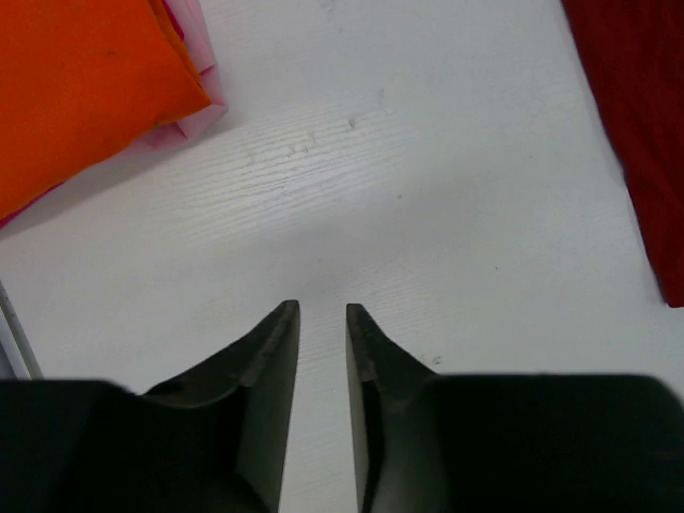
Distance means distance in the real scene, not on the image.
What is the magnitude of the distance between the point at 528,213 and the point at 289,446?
259 millimetres

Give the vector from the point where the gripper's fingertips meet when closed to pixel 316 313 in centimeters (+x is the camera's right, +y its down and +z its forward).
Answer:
(-1.0, 2.1, 16.7)

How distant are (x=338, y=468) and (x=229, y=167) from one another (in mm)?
250

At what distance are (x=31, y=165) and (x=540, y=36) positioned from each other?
1.116ft

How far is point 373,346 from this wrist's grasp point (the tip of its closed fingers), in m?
0.047

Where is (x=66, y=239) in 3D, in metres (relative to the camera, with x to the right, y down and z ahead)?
(-0.196, -0.017, 0.299)

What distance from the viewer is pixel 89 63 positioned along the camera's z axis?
21.1cm

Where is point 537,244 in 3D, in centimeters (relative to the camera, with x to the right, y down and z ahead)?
(15.3, -1.5, 31.8)

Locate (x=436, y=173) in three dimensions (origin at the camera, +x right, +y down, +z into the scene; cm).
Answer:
(7.3, -6.6, 30.7)

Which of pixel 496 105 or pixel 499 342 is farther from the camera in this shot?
pixel 499 342

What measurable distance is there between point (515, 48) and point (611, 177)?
121mm

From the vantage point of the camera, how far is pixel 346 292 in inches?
12.43

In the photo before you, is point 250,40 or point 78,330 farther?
point 78,330

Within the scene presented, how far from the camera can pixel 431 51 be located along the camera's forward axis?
294mm

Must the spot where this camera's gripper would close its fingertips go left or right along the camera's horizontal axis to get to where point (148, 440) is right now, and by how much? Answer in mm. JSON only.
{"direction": "left", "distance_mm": 16}

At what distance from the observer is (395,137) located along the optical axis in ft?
0.989

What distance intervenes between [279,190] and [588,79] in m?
0.240

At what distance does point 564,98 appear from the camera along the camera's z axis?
0.304 metres

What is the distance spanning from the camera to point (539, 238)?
12.50 inches

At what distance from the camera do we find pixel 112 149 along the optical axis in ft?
0.769

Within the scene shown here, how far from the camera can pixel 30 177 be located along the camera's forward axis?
233 millimetres

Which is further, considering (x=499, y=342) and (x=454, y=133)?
(x=499, y=342)

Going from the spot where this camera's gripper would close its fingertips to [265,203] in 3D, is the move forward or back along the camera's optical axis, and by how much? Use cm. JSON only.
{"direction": "forward", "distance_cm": 15.4}

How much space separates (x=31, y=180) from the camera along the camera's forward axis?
234mm

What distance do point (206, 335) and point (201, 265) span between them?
0.053 meters
